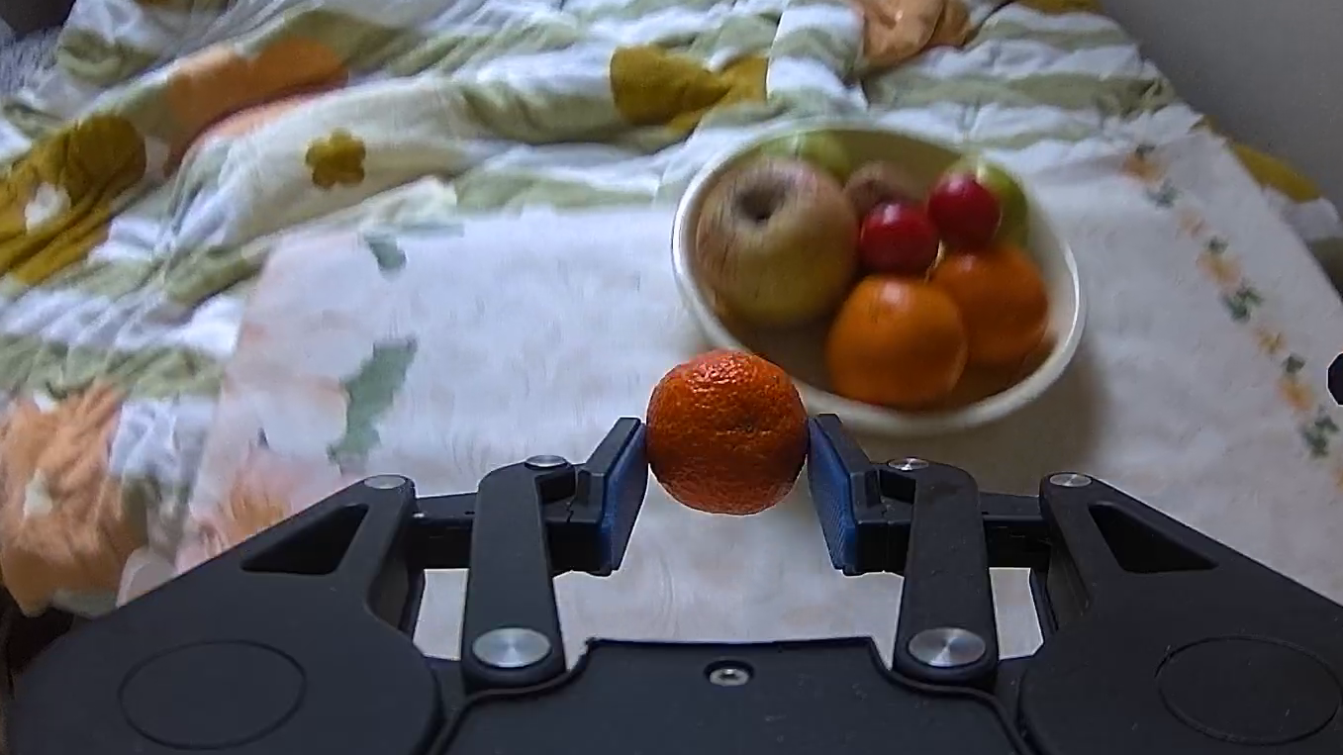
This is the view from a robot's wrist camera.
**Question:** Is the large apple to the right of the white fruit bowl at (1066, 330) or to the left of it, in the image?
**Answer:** left

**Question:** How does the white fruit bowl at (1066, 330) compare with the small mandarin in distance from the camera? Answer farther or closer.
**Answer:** farther

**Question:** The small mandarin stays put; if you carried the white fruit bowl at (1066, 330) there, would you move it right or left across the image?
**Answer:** left

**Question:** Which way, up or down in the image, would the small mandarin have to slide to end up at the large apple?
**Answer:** up

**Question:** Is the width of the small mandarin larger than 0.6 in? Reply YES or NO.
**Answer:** YES

